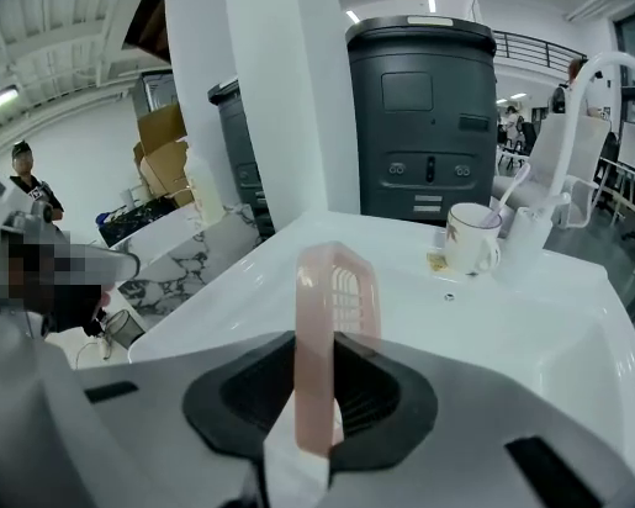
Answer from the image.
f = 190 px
When you look at this picture and think about how far things are from the camera, which would you say is nearer, the spot at pixel (x=371, y=178) or the white mug at (x=469, y=241)?
white mug at (x=469, y=241)
Could you check if the spot at pixel (x=433, y=181) is closer to the camera than 100cm?
Yes
what is distance between the spot at pixel (x=371, y=178) and the spot at pixel (x=257, y=137)
I need it in cm. Roughly is fine. Just the number.
40
Given the spot at pixel (x=409, y=265) and the spot at pixel (x=233, y=94), return the one farther from the camera.
spot at pixel (x=233, y=94)
How far from the white mug at (x=469, y=241) is the spot at pixel (x=212, y=239), in cm? Roughly is fine. Just the number.
59
Determine whether the spot at pixel (x=212, y=239) is located at a distance greater than 20cm from the camera.
Yes
In this image, which is closer: the spot at pixel (x=274, y=324) or the spot at pixel (x=257, y=137)?
spot at pixel (x=274, y=324)
Please estimate how far the spot at pixel (x=274, y=324) lies from the spot at pixel (x=233, y=94). I need it in cm. Roughly is fine. Just the number.
104
